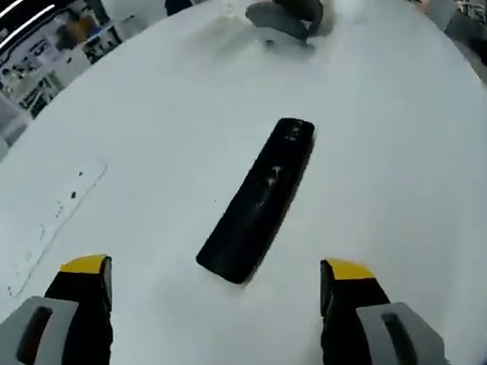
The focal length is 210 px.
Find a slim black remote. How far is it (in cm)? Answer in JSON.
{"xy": [240, 240], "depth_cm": 14.5}
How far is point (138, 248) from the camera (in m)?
0.17
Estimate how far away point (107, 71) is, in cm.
51.2
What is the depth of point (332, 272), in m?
0.08
